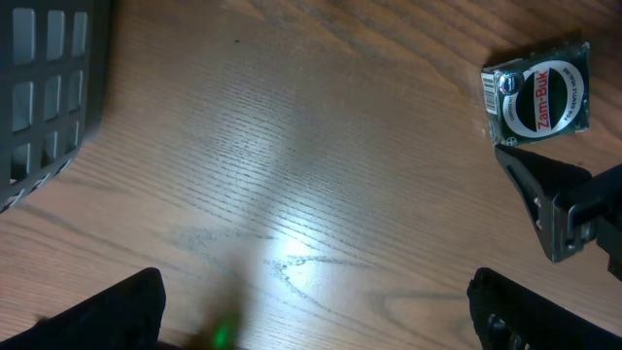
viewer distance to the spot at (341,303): 0.339 m
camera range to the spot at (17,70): 0.155 m
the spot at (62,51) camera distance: 0.182 m
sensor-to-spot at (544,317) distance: 0.066 m
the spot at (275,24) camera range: 0.237 m
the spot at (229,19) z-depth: 0.236 m
